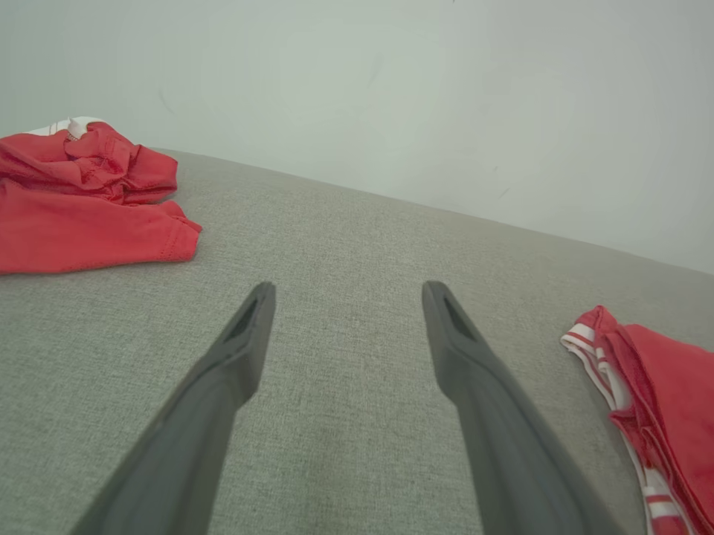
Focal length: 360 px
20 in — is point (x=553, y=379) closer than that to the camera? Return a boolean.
True
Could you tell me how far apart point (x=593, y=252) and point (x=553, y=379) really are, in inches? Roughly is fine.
12
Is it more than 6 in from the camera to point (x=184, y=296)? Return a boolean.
True
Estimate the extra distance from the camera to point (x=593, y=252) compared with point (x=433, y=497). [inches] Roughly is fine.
12
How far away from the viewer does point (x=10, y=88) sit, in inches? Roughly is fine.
22
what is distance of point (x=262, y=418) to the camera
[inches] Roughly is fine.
7
